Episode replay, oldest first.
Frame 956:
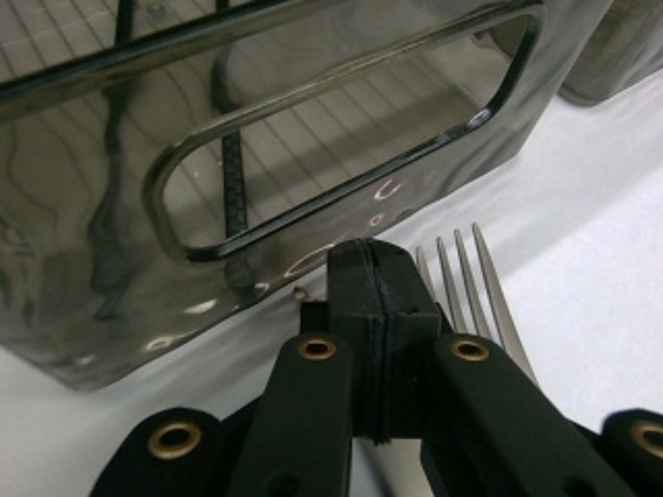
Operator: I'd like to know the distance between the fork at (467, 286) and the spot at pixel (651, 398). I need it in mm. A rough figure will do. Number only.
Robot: 53
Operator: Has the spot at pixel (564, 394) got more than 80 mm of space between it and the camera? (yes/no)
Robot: yes
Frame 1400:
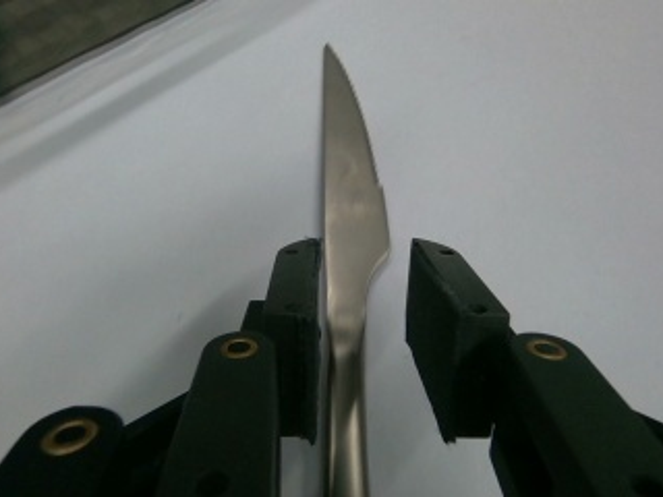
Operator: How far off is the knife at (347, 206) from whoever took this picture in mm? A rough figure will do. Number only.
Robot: 152
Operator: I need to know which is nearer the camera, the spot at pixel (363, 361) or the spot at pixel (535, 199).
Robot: spot at pixel (363, 361)
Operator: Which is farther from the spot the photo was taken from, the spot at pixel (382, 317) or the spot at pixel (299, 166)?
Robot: spot at pixel (299, 166)
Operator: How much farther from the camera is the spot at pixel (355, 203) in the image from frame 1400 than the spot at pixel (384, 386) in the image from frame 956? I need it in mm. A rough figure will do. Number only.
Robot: 75
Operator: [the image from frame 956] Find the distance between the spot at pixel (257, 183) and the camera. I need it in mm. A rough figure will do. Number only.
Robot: 138
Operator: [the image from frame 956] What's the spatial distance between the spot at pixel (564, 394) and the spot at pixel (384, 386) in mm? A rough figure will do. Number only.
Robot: 63
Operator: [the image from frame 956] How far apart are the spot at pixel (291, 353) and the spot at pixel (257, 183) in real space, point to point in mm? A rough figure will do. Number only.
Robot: 80
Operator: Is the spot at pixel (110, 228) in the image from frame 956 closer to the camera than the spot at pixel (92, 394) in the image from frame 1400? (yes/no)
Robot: yes
